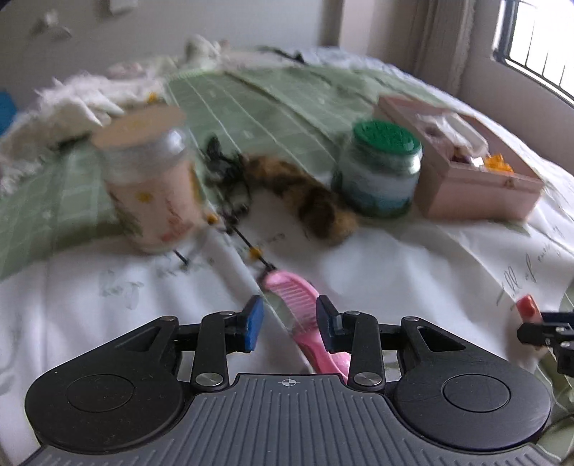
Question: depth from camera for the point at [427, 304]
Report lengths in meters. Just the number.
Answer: 0.177

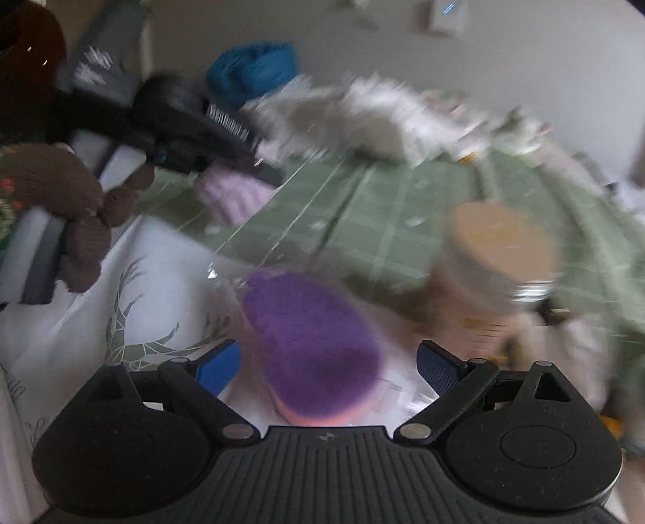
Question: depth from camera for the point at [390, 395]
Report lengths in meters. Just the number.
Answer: 0.181

